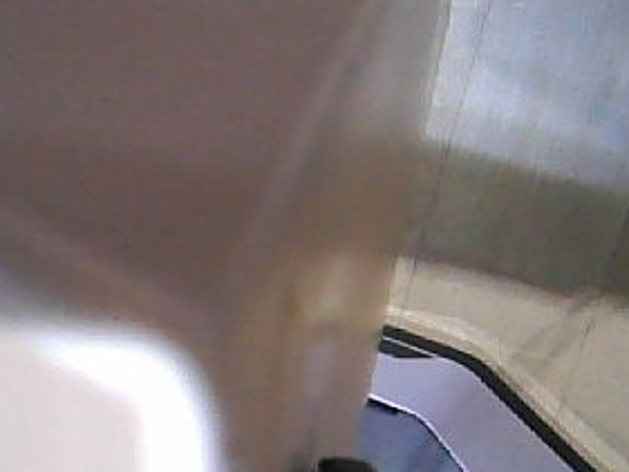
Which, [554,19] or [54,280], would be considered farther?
[554,19]

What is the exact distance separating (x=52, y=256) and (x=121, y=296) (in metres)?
0.011

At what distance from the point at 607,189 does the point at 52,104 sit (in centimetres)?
77.2

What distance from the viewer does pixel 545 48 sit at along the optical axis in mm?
816

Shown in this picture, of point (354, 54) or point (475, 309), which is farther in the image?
point (475, 309)

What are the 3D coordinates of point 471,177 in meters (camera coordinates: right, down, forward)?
(0.120, -0.044, 0.859)

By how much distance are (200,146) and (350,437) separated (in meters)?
0.089

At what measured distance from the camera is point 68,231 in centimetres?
8.1

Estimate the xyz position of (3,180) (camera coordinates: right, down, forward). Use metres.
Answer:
(-0.026, -0.005, 0.093)

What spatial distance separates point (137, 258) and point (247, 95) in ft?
0.093

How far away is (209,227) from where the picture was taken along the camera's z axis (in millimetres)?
81

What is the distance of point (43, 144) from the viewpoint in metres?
0.089

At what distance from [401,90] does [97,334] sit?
10.1 cm

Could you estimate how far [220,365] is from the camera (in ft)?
0.233

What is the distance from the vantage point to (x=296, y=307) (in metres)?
0.100

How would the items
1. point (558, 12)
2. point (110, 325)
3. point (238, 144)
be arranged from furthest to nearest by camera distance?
point (558, 12) → point (238, 144) → point (110, 325)

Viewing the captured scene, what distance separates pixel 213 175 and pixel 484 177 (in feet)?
2.559

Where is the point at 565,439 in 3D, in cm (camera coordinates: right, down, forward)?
(19.0, 15.5, 84.9)

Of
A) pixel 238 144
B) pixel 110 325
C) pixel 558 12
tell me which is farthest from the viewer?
pixel 558 12

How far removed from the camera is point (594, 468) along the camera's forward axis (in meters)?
0.851

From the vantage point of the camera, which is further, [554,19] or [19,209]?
[554,19]

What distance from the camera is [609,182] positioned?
2.721 ft

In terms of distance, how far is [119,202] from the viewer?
81mm
